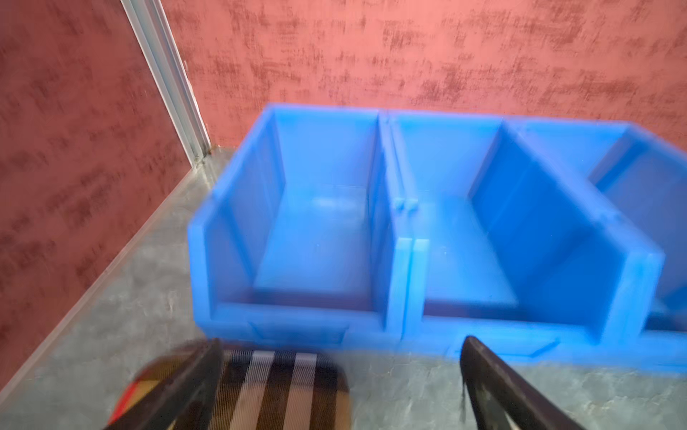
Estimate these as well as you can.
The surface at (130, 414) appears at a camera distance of 6 cm.
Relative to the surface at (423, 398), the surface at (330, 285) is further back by 6 cm.
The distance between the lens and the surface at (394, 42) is 35 cm.
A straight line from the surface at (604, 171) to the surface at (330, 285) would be 38 cm long.
